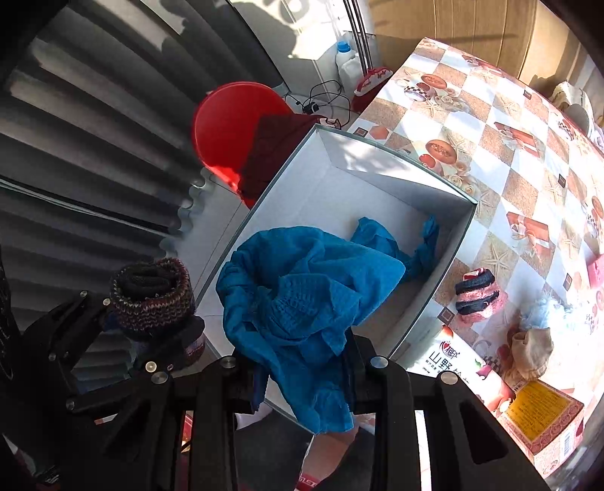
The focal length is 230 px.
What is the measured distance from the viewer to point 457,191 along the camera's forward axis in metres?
0.185

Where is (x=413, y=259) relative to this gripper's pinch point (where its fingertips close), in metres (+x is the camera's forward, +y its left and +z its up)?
(0.117, -0.124, 0.035)

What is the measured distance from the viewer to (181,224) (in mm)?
1100

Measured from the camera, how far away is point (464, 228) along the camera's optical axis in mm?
180

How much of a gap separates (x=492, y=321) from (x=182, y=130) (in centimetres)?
117.4

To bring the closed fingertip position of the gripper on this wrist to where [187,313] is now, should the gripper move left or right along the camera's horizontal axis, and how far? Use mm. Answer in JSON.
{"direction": "left", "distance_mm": 71}

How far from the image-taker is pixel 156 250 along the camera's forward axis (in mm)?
1052

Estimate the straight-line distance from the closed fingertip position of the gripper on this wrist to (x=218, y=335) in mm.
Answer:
186

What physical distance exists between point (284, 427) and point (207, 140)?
73.1 cm

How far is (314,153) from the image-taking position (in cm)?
27.6

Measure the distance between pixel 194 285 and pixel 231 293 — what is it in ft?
3.768

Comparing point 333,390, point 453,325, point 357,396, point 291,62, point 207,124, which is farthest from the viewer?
point 291,62

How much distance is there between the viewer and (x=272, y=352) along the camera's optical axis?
0.078 metres

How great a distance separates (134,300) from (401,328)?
0.738 feet

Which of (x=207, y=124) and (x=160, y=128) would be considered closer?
(x=207, y=124)

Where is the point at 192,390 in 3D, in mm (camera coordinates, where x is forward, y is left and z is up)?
(66, 39, -47)

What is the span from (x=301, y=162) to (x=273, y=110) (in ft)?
1.619

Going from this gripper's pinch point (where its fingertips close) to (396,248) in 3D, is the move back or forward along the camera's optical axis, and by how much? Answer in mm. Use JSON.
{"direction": "forward", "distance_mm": 122}

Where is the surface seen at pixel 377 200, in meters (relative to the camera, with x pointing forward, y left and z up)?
(0.303, -0.100, 0.079)

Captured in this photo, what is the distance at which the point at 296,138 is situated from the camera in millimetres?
632

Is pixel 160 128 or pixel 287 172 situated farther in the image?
pixel 160 128

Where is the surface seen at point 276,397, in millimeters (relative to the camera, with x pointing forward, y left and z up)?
(219, 31, -151)

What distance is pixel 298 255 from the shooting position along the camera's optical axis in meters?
0.088

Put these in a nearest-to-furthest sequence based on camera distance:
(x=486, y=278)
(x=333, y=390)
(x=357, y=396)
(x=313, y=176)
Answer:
(x=357, y=396)
(x=333, y=390)
(x=486, y=278)
(x=313, y=176)

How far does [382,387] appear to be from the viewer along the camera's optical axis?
0.220 feet

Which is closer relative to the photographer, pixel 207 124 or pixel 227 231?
pixel 207 124

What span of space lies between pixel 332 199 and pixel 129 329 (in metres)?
0.290
